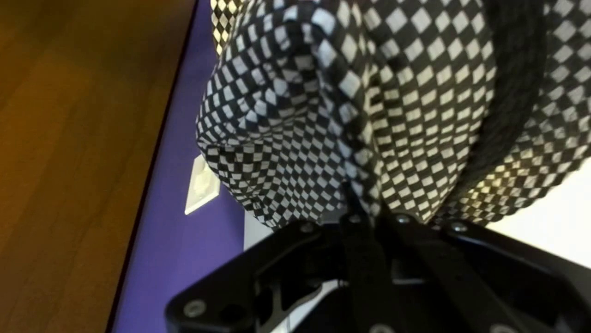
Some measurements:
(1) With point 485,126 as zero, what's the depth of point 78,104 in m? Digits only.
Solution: 0.505
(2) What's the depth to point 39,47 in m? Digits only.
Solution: 0.642
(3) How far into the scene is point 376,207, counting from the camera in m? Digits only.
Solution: 0.135
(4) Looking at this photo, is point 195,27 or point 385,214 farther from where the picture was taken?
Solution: point 195,27
